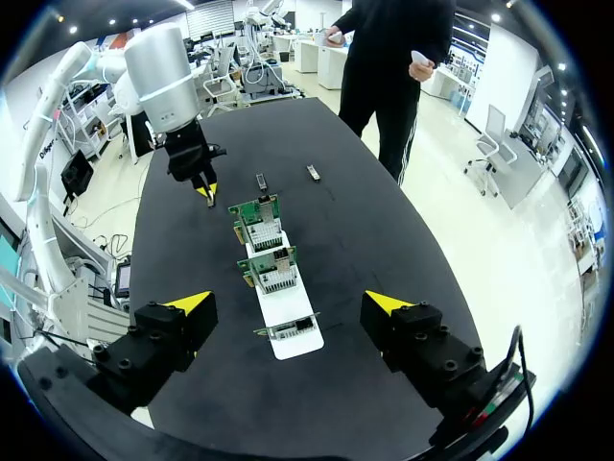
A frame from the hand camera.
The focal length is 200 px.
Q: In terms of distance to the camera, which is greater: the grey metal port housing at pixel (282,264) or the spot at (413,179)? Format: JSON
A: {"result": "spot at (413,179)"}
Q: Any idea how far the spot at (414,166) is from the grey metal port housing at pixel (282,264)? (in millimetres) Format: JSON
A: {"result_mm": 1864}
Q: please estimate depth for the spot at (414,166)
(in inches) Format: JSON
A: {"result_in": 62.9}
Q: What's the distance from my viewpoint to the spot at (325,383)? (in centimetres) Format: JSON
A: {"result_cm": 24.3}
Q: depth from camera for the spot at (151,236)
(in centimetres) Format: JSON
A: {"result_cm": 39.5}
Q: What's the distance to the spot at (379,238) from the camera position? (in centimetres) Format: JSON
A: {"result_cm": 37.9}
